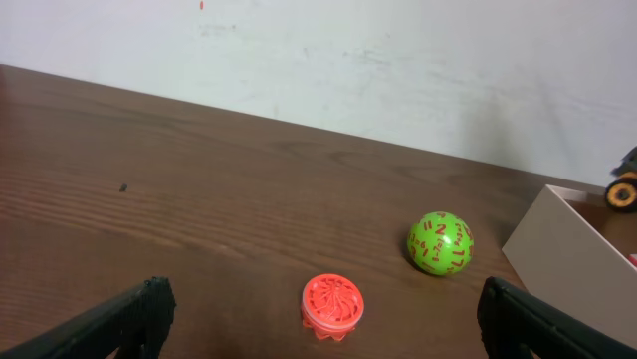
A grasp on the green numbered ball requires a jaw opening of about 6.4 cm.
